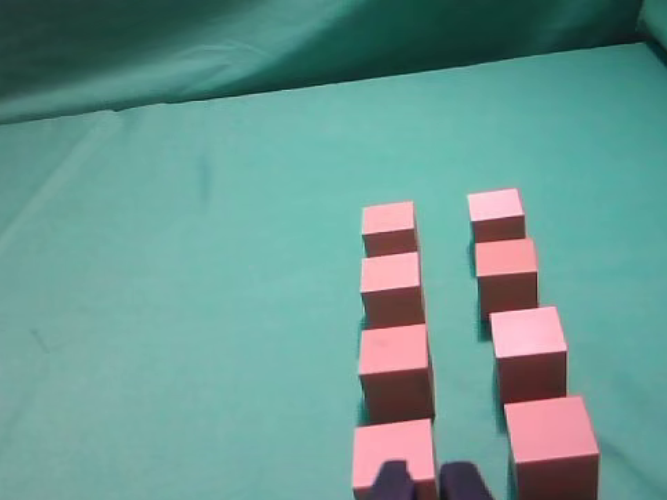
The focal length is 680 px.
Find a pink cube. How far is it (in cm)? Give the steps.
Position in the image: (555, 452)
Opposite edges: (514, 459), (596, 447)
Apparent span = sqrt((596 - 514)^2 + (459 - 447)^2) = 83 px
Actual span: about 2.9 cm
Depth = focal length * actual span / apparent span = 680 * 2.9 / 83 = 23.8 cm
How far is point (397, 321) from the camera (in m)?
0.34
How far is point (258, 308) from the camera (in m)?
0.37
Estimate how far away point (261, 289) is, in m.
0.38
